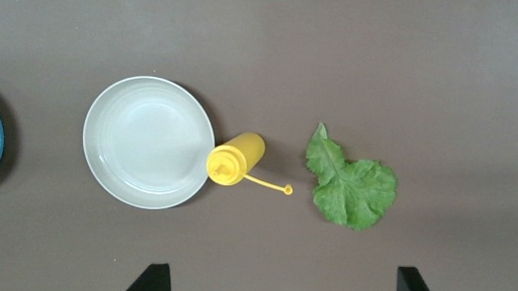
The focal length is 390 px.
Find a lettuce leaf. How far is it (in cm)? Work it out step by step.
Position in the image: (355, 192)
Edges: (307, 160), (386, 212)
Apparent span = √((386 − 307)² + (212 − 160)²) = 95 px
True span ≈ 14.2 cm
Depth = focal length × true span / apparent span = 390 × 14.2 / 95 = 58.3 cm
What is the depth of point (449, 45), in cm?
55.1
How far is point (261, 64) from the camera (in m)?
0.566
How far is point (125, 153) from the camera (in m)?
0.587
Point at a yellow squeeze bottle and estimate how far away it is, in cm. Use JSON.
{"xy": [232, 160], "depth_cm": 43.6}
